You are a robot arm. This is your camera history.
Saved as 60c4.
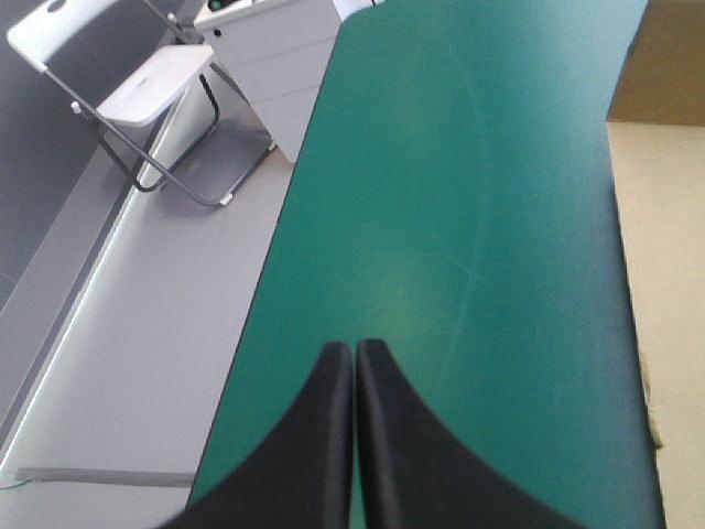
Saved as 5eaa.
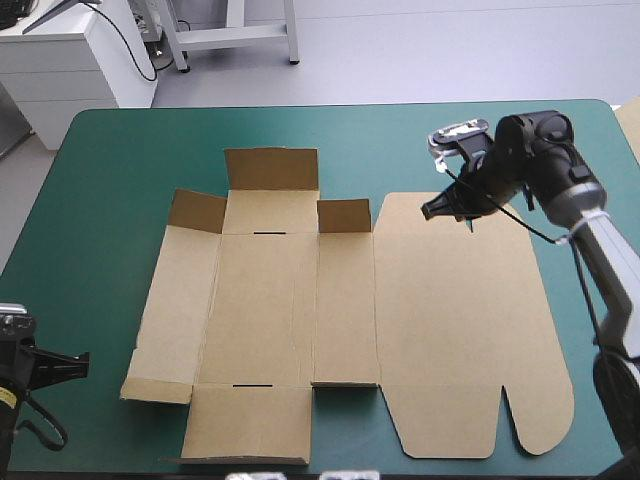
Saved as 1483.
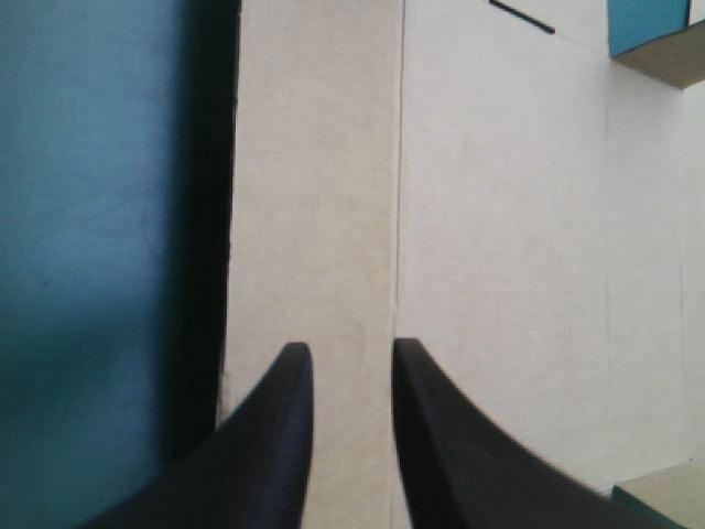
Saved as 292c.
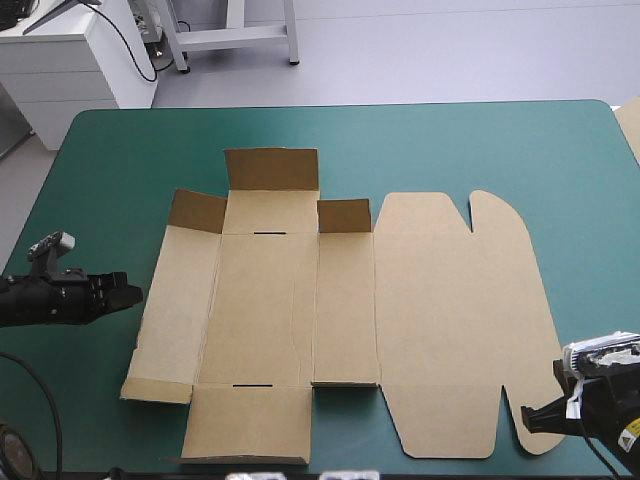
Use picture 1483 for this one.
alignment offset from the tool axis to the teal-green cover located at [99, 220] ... Left 0.084m, then up 0.012m.
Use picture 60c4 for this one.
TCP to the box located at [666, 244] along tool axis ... 0.204m.
